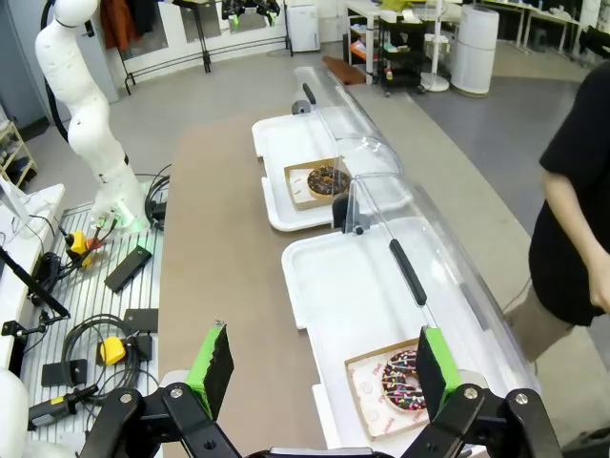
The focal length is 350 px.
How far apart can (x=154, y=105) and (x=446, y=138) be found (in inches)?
112.89

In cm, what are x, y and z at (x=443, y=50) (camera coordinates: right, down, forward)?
(134.8, -181.5, 285.4)

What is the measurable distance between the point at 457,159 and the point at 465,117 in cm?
71.1

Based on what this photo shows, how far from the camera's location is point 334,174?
2.497 ft

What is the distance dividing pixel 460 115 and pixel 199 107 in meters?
2.381

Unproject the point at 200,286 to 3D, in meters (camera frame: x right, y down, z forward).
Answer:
(-0.201, 0.096, 0.639)

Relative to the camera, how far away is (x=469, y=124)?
2555 mm

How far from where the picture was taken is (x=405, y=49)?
2575mm

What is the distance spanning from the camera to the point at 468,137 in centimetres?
241.8

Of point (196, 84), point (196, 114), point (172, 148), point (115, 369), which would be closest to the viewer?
point (115, 369)

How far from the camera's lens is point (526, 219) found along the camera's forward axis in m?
1.818

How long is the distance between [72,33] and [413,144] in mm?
2214

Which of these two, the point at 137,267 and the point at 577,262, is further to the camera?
the point at 137,267

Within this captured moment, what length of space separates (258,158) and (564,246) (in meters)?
0.743

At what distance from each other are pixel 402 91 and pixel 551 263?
110.15 inches

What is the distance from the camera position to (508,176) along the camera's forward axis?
209.4cm

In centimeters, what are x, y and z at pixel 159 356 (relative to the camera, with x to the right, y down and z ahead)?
(-25.5, 21.0, 54.6)

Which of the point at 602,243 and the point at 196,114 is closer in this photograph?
the point at 602,243

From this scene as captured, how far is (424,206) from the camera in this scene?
0.661 metres

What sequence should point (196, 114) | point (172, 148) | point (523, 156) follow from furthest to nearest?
1. point (196, 114)
2. point (172, 148)
3. point (523, 156)

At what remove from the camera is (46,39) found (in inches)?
20.18

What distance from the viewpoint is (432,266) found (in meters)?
0.611

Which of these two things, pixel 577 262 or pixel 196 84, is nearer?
pixel 577 262
